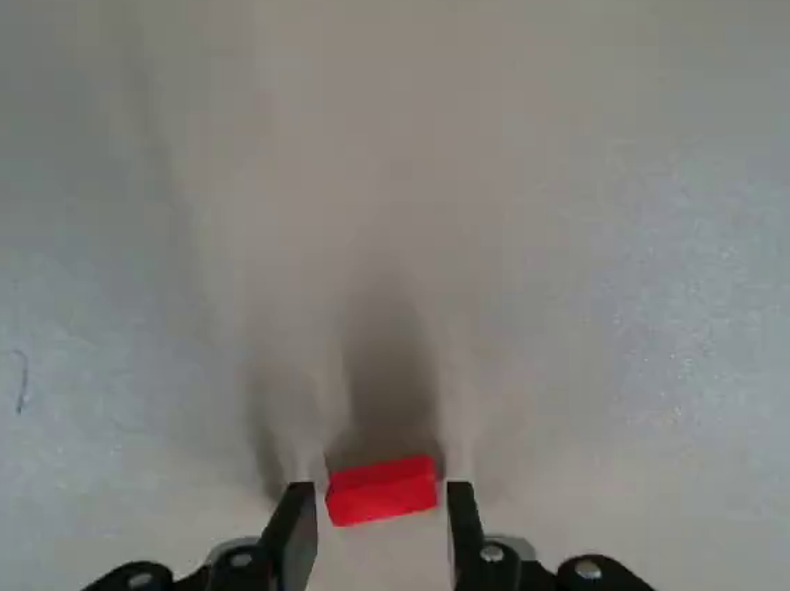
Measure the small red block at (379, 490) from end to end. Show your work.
True span ≈ 3.2 cm
Edge pixels: (325, 501), (435, 480)
Span in pixels = √((435 − 325)² + (501 − 480)²) = 112 px
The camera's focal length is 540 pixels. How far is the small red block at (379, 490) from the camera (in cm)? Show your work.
Distance = focal length × true span ÷ span in pixels = 540 × 3.2 ÷ 112 = 15.4 cm
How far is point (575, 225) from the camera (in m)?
0.149
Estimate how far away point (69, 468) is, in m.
0.167
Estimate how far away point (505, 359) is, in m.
0.159
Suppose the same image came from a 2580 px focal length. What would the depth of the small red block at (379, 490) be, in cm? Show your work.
Distance = focal length × true span ÷ span in pixels = 2580 × 3.2 ÷ 112 = 73.7 cm
